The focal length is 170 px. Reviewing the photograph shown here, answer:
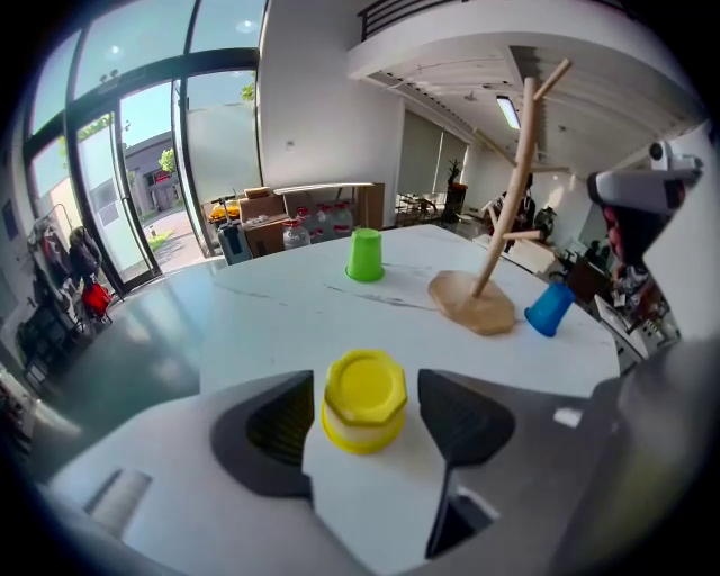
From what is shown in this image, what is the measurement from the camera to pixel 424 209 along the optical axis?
360.2cm

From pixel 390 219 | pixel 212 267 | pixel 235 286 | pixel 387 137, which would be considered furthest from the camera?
pixel 390 219

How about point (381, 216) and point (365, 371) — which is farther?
point (381, 216)

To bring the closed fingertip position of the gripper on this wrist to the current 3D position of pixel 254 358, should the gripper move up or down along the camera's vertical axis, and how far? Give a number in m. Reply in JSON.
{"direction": "down", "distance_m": 0.029}

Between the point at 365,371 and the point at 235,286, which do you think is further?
the point at 235,286

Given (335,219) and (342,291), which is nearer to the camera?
(342,291)

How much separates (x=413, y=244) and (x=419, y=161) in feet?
13.033

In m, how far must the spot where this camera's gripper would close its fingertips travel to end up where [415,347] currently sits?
0.101

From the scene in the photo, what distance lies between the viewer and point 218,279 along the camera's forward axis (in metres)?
0.279

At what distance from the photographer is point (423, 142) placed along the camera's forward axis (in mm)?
2917

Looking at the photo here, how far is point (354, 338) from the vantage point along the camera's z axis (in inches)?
7.95

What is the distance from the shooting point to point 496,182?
3.717 metres

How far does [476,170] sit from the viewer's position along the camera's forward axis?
4.029 metres

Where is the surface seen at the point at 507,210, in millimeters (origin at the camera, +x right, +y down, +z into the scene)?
(187, -100, 171)

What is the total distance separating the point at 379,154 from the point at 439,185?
2344 millimetres

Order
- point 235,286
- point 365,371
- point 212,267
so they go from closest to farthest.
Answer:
1. point 365,371
2. point 235,286
3. point 212,267

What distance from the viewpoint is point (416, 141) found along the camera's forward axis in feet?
9.243

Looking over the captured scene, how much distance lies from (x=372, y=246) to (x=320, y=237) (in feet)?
6.415

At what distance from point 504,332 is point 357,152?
2.931 m

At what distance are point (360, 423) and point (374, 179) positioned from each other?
3.208m

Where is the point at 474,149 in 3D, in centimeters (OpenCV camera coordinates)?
(326.4, -413.6, 369.3)

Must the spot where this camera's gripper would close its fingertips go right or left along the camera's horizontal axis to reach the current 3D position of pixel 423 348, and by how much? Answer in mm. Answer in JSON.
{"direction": "right", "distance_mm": 63}

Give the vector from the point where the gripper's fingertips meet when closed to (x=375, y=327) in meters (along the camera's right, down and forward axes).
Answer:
(0.005, 0.000, 0.106)

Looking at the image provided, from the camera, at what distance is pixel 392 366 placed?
0.095 metres

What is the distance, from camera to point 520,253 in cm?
108.3

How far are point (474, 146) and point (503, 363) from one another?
20.785ft

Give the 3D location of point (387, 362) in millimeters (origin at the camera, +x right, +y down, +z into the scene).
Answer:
(13, 45, 95)
